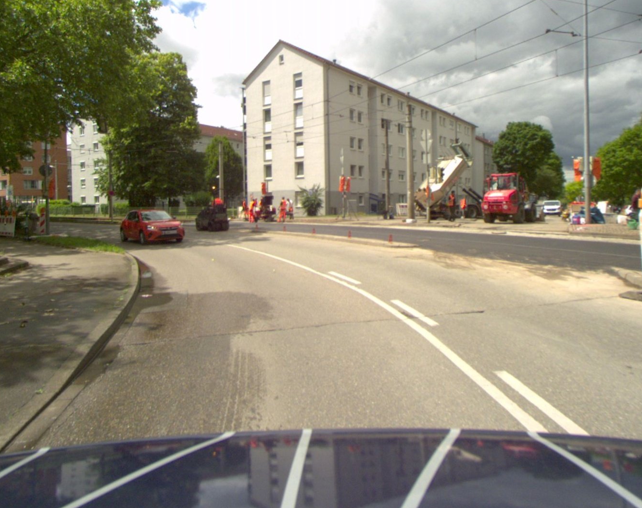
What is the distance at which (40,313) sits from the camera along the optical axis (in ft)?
21.6

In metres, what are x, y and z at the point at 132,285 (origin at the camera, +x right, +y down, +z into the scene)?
(-3.96, 0.64, 9.17)

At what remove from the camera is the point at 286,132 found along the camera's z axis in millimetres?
41101

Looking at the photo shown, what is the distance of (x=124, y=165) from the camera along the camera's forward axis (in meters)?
47.8

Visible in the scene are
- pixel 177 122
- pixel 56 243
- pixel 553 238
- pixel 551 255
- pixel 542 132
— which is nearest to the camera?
pixel 551 255

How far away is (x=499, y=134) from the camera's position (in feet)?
231

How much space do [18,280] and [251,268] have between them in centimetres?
510

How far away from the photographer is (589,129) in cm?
1884

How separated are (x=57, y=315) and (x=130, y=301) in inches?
49.6

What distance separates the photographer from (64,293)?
8086 millimetres

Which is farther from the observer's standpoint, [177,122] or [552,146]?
[552,146]

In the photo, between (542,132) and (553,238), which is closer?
(553,238)

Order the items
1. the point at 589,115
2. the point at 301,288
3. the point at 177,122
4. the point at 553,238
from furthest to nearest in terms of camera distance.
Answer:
1. the point at 177,122
2. the point at 589,115
3. the point at 553,238
4. the point at 301,288

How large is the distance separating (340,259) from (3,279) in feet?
25.9

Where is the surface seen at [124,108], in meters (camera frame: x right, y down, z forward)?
(-12.97, -9.60, 27.58)

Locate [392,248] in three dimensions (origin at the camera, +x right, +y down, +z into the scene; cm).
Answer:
(220, -22, 1382)

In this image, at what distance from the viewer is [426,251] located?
515 inches

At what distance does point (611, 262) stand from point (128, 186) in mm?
52441

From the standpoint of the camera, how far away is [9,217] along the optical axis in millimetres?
20566

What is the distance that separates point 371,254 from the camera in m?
12.7

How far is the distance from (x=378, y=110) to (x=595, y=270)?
40005 millimetres

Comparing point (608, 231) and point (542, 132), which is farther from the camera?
point (542, 132)

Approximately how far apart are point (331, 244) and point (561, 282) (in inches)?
344
